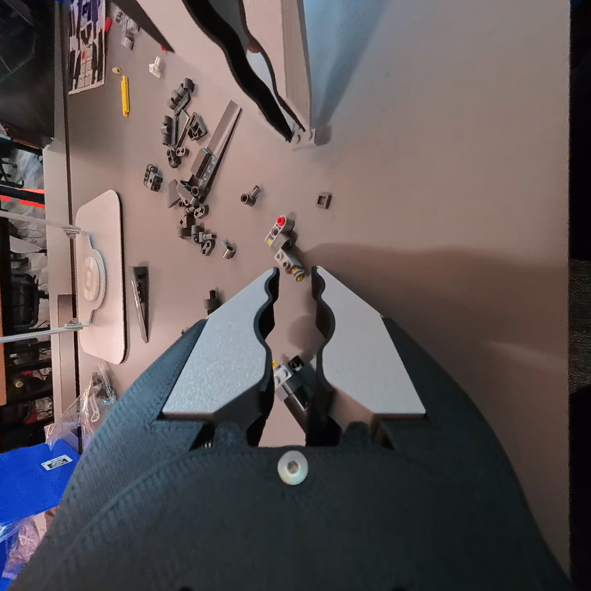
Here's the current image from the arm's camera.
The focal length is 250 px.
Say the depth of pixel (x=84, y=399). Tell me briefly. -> Roughly 13.6 inches.
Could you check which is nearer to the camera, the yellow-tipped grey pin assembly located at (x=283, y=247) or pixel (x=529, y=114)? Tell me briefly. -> Pixel (x=529, y=114) is the nearer one.
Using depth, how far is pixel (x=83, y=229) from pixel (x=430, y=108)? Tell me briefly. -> Around 18.5 inches.
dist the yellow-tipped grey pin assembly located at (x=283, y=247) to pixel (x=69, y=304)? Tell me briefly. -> I get 19.2 inches.
